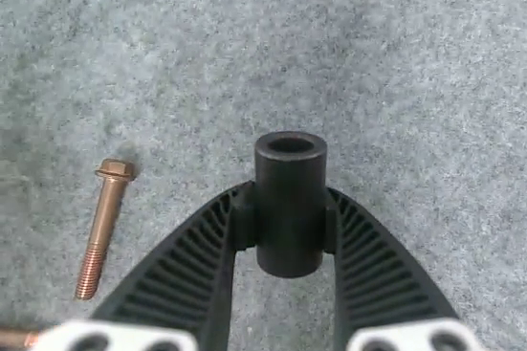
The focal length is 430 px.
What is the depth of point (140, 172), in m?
0.247
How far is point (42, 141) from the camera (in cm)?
25.9
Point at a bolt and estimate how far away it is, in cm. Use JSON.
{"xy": [103, 227], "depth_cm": 23.6}
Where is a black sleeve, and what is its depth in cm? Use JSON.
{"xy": [289, 185], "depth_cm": 10.6}
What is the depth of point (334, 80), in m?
0.245
